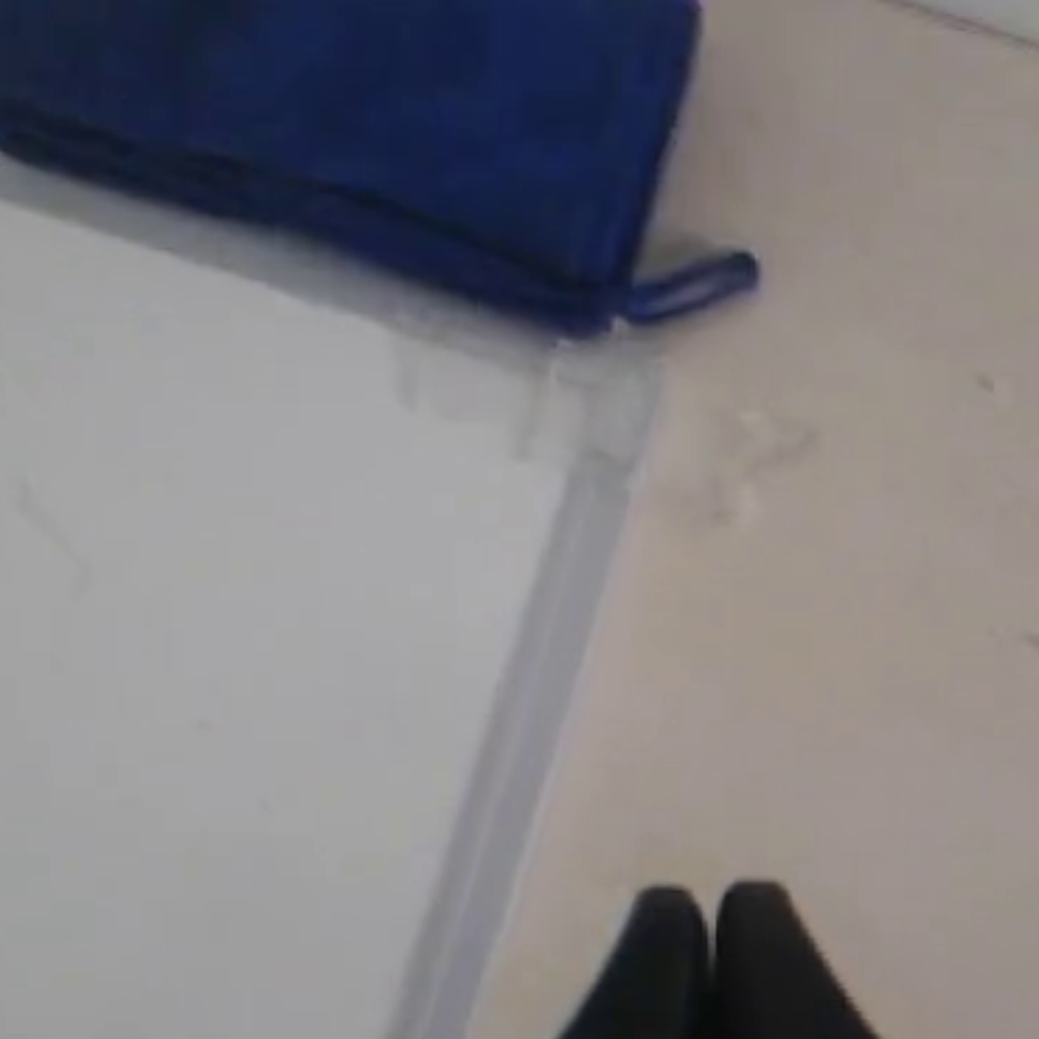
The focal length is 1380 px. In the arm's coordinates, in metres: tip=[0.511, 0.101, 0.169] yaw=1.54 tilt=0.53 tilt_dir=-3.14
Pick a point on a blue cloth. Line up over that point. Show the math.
Blue cloth: at (464, 141)
Spot straight below the gripper: (714, 907)
Error right in the picture: about -0.055 m
Error up in the picture: about 0.157 m
Picture right, in the arm's axes = (cos(yaw), sin(yaw)) = (cos(1.54), sin(1.54)) = (0.031, 1.000)
Picture up, in the arm's axes = (-sin(yaw), cos(yaw)) = (-1.000, 0.031)
Move = error right * picture right + error up * picture up = -0.055 * (0.031, 1.000) + 0.157 * (-1.000, 0.031) = (-0.159, -0.050) m
Target = tip + move = (0.511, 0.101) + (-0.159, -0.050) = (0.352, 0.051) m
Distance to move = sqrt((-0.159)^2 + (-0.050)^2) = 0.167 m
Lined up before the move (within 0.02 m)? 0.167 >= 0.02, so no
